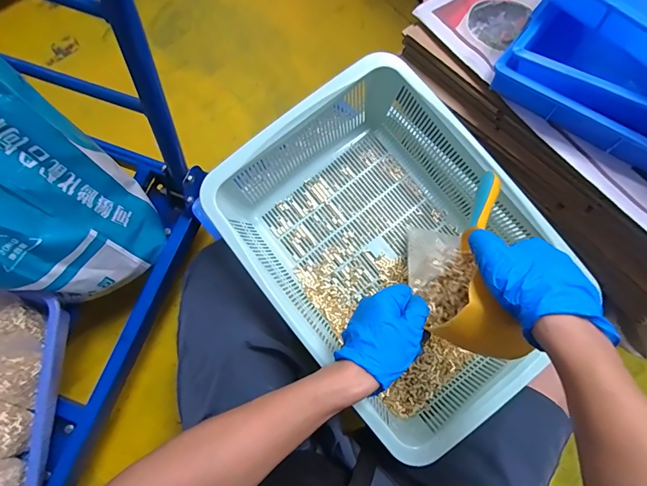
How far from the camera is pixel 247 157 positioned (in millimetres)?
458

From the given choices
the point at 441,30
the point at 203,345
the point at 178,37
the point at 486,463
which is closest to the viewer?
the point at 486,463

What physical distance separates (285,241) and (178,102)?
0.528 metres

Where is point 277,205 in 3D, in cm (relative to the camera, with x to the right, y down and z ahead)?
(-7.0, -5.7, 56.1)

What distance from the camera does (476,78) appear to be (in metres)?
0.508

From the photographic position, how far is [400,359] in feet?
1.107

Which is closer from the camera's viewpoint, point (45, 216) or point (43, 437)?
point (45, 216)

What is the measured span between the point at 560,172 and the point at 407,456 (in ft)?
1.342

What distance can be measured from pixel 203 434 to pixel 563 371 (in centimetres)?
27.2

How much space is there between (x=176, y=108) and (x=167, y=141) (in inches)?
13.36

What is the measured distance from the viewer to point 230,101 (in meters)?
0.899

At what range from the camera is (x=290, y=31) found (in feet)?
3.165

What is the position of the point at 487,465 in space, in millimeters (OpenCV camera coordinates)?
(182, 247, 407)

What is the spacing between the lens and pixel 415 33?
0.560 m

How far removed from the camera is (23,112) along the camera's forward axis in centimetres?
44.9

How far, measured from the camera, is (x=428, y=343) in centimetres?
52.5

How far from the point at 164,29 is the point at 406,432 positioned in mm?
1026

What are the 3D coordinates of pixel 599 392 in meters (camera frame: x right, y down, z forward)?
(0.168, 0.091, 0.224)

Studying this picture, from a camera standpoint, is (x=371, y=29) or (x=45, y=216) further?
(x=371, y=29)

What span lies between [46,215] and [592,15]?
711 millimetres

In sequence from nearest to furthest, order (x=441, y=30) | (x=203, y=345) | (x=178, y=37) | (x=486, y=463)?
(x=486, y=463) < (x=203, y=345) < (x=441, y=30) < (x=178, y=37)

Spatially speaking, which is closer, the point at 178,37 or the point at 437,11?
the point at 437,11

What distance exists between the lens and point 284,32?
37.93 inches
